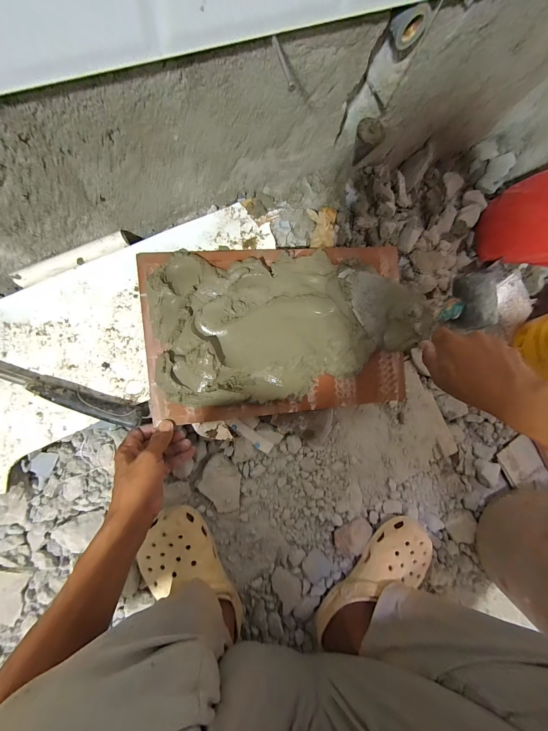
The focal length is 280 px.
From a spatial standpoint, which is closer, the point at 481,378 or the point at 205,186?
the point at 481,378

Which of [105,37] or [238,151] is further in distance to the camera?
[238,151]

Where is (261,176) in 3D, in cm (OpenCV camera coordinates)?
(-1.9, -27.9, 41.5)

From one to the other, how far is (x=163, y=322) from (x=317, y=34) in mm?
344

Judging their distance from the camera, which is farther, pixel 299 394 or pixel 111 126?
pixel 299 394

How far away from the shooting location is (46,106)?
0.738 feet

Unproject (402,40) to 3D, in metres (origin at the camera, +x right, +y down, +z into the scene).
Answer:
(0.132, -0.333, 0.287)

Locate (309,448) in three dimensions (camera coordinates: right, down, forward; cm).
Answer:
(6.3, 14.7, 49.6)

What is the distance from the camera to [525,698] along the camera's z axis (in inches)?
9.72

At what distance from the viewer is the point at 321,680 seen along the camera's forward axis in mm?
336

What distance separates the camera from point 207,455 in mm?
477

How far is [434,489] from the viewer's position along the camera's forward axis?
550 mm

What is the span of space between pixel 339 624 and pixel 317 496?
188 mm

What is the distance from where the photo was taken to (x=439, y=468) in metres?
0.557

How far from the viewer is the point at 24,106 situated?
0.218 meters

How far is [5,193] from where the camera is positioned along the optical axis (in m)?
0.274

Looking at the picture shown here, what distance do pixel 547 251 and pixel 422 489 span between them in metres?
0.477

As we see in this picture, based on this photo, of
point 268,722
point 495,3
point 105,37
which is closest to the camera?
point 105,37

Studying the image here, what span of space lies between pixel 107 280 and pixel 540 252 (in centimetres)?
71.6

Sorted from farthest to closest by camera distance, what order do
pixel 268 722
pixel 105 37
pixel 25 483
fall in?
pixel 25 483, pixel 268 722, pixel 105 37

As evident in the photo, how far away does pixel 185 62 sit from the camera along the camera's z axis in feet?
0.777

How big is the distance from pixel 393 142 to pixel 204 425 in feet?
1.848

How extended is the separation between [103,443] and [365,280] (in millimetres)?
483
